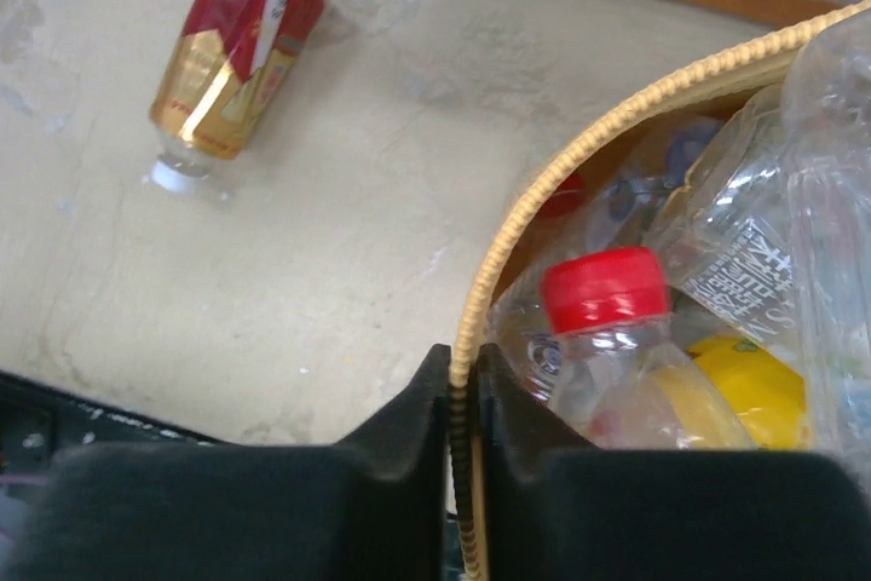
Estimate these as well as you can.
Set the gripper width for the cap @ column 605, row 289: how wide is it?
~0.7in.

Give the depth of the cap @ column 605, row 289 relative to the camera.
~5.5in.

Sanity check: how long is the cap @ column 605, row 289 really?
~1.3in.

